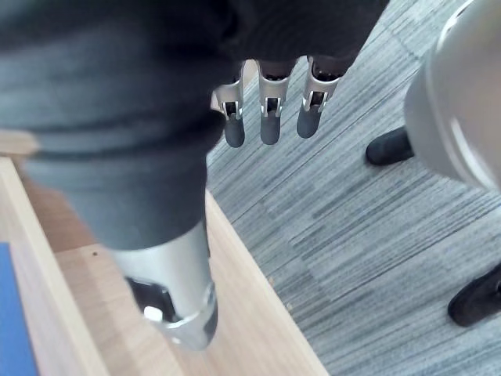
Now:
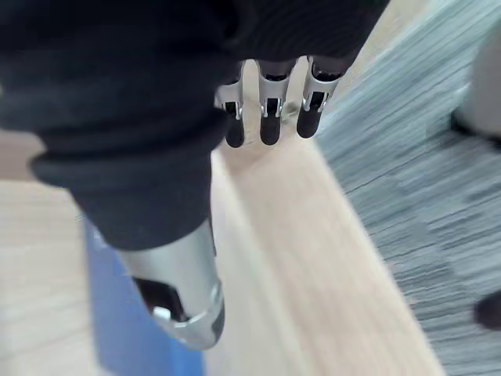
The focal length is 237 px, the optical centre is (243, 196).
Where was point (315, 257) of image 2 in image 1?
hidden
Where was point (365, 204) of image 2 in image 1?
[247, 230]
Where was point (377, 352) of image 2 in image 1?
[267, 357]
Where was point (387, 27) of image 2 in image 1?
hidden
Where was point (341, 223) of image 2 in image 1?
[227, 251]
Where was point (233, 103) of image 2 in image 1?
on the gripper
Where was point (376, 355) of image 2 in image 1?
[267, 360]
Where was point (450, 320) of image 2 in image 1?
[318, 316]
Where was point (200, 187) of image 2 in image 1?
on the gripper
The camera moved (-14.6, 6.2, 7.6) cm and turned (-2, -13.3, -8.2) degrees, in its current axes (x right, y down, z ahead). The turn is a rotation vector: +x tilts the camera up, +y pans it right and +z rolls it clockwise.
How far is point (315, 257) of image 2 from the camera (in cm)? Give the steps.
Same point in image 1: hidden, so can't triangulate
Depth ≈ 58.3 cm
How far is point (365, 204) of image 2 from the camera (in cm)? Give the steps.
Same point in image 1: (247, 230)
Lens distortion: small
With the camera's turn undone = (247, 230) rotated by (2, 13.3, 8.2) degrees = (298, 227)
Parallax in x = 298 - 365 = -67 px
Pixels from centre = 298 - 243 = 55 px
Depth = (focal length × move right - pixels from centre × move ahead) / parallax = (237 × (-14.6) - 55 × 7.6) / (-67) = (-3460.2 - 418) / (-67) = -3878.2 / (-67) = 57.9 cm
